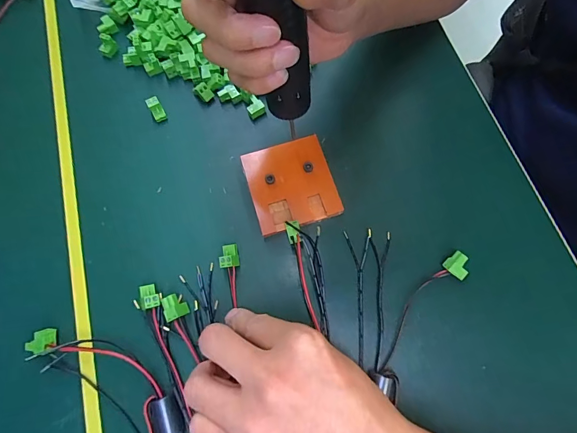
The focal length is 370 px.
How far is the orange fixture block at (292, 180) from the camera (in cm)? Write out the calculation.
Endpoints: (278, 144), (304, 225)
Actual span ≈ 7.5 cm
Apparent span = sqrt((304 - 278)^2 + (225 - 144)^2) = 85 px
Distance from the camera = focal length * actual span / apparent span = 370 * 7.5 / 85 = 32.6 cm
